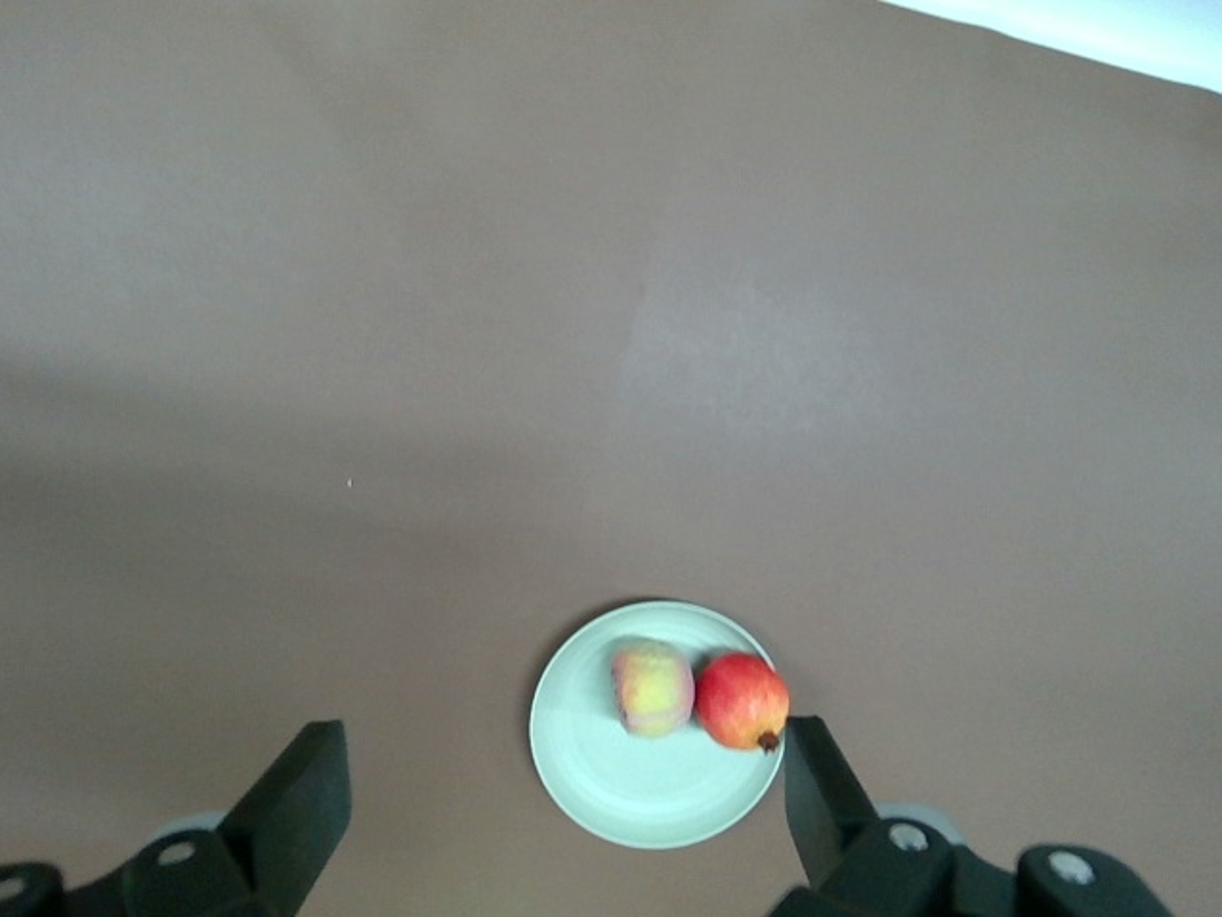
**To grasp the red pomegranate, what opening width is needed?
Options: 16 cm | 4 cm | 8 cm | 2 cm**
8 cm

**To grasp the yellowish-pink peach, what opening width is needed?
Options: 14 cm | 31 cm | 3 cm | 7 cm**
7 cm

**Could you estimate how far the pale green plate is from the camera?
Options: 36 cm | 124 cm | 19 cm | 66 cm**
66 cm

